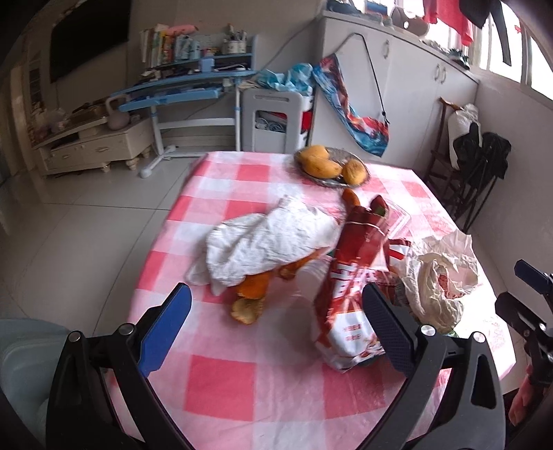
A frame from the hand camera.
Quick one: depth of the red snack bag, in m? Maybe 0.142 m.
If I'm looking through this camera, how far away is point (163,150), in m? Maybe 1.386 m.
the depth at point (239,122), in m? That's 1.183 m.
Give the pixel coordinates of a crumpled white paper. (266,242)
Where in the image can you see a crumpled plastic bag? (439,277)
